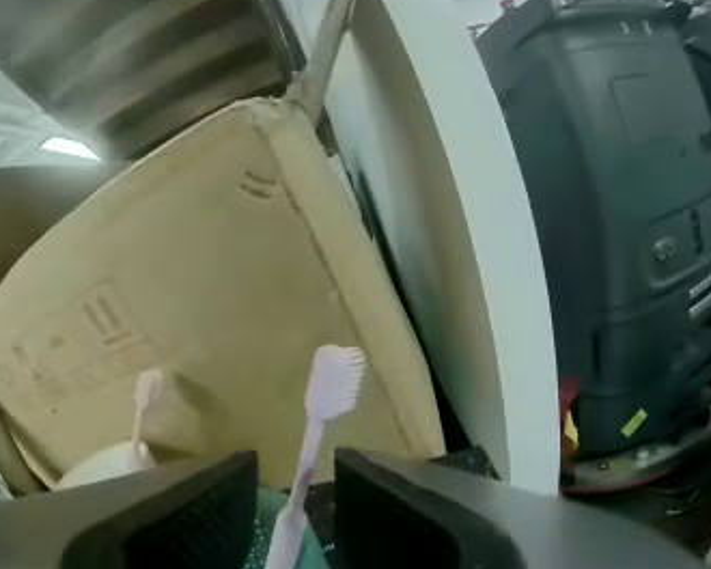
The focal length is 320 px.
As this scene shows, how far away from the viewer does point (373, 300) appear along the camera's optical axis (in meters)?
0.205

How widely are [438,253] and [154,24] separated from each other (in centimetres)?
161.5

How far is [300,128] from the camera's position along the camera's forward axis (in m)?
0.167

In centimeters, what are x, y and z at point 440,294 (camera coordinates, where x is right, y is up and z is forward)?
(18.8, -2.1, 71.7)

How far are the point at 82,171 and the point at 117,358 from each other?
44.4cm

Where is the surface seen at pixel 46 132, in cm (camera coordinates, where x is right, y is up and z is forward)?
(-238.3, 124.0, 171.7)

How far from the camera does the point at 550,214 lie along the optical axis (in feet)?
1.902

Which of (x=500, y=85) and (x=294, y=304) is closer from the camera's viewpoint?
(x=294, y=304)

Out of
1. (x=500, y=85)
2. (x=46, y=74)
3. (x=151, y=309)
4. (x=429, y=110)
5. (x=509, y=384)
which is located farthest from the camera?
(x=46, y=74)

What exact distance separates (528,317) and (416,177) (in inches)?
12.04

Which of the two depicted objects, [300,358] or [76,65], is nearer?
[300,358]

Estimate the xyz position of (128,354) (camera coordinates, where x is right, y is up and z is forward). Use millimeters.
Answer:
(-157, -50, 189)

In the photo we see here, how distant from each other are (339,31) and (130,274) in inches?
7.15

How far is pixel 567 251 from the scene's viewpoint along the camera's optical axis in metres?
0.576

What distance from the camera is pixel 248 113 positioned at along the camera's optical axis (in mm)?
146

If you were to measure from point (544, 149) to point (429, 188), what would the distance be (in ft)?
0.791

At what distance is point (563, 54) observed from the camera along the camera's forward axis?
1.520 ft

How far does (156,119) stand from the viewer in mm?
1558

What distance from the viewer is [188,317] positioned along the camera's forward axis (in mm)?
182

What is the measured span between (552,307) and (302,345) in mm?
618

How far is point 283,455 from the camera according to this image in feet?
0.753

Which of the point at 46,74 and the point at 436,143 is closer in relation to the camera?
the point at 436,143

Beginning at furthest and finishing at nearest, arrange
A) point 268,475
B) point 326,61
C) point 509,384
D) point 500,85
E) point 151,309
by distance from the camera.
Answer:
point 500,85, point 509,384, point 268,475, point 151,309, point 326,61
